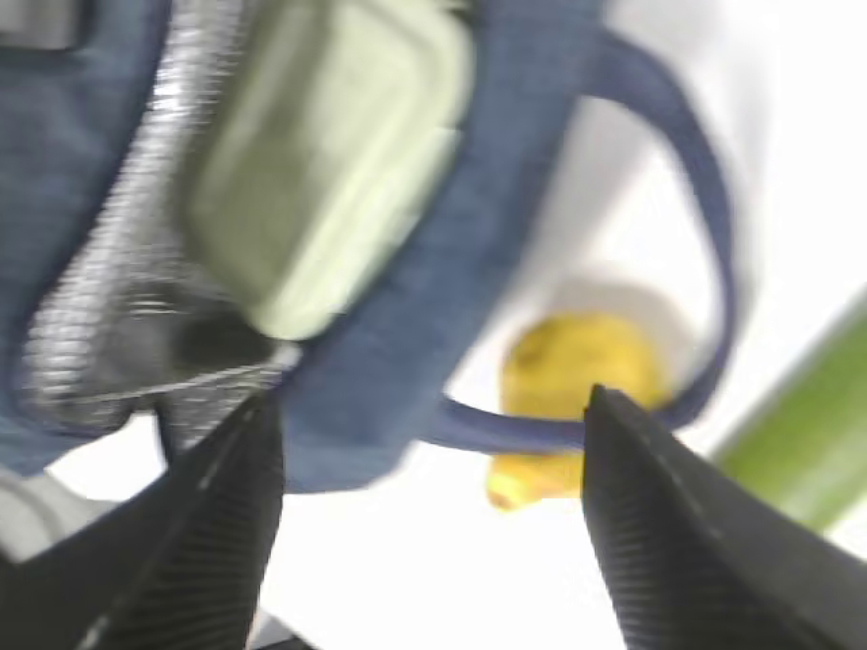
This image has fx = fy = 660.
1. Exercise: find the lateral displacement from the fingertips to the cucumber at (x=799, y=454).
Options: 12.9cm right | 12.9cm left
12.9cm right
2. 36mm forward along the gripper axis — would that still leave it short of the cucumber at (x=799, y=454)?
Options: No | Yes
Yes
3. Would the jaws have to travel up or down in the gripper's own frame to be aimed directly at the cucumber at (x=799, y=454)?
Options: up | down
down
